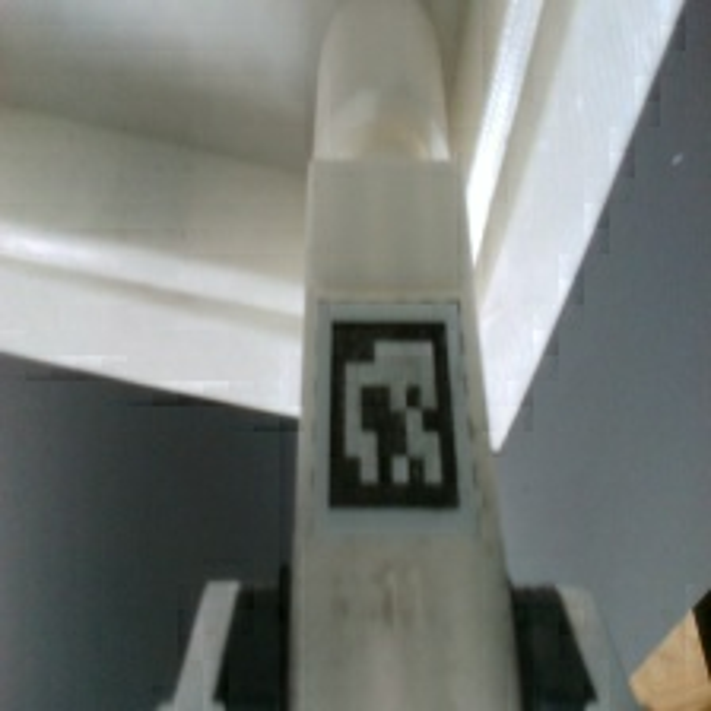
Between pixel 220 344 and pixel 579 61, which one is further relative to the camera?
pixel 220 344

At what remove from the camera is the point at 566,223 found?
11.9 centimetres

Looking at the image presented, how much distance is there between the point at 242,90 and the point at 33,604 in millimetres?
232

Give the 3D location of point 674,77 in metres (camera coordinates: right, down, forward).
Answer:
(0.084, -0.041, 0.135)

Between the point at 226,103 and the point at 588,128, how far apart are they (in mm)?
92

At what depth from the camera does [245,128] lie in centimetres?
14.2

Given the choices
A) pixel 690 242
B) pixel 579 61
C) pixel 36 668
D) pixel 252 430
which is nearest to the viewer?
pixel 579 61

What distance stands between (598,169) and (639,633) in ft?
0.74

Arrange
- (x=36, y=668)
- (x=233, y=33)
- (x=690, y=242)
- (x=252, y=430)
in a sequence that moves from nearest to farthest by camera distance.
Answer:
(x=233, y=33), (x=690, y=242), (x=252, y=430), (x=36, y=668)

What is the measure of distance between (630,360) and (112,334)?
0.566 feet

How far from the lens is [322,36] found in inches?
5.11

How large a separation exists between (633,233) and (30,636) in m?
0.33

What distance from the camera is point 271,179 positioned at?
147 mm

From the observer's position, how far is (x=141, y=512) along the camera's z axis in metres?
0.23

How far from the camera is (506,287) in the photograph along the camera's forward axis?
0.13 metres

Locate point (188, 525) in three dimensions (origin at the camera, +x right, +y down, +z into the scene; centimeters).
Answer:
(-8.0, 4.6, 23.6)

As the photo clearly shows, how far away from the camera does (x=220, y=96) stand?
0.14 m

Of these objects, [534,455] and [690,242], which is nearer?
[690,242]

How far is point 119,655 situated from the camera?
301 mm

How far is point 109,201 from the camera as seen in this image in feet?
0.44

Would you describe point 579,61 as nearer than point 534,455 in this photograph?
Yes

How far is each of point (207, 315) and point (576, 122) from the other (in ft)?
0.32

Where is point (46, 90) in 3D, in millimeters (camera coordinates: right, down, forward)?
(-86, -40, 137)
